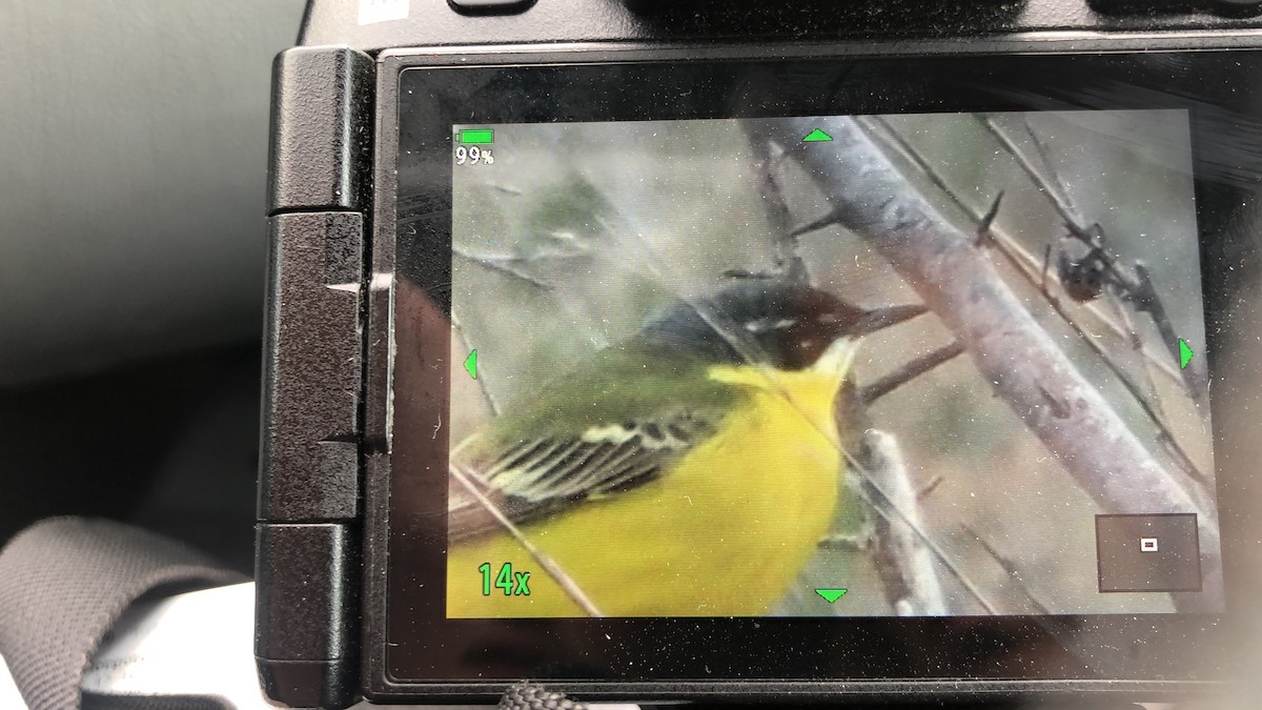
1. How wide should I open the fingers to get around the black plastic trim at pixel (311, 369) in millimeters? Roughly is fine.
8 mm
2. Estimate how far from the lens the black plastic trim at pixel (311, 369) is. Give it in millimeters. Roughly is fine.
96 mm
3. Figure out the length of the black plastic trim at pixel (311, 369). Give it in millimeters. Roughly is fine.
26 mm
